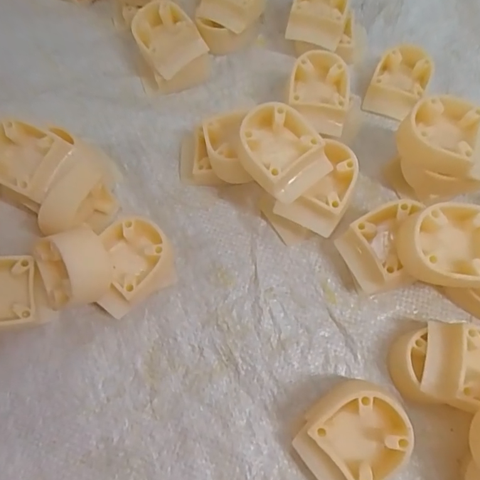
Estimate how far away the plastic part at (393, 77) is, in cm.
33.6
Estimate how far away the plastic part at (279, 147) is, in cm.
26.6
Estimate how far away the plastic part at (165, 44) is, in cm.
34.1
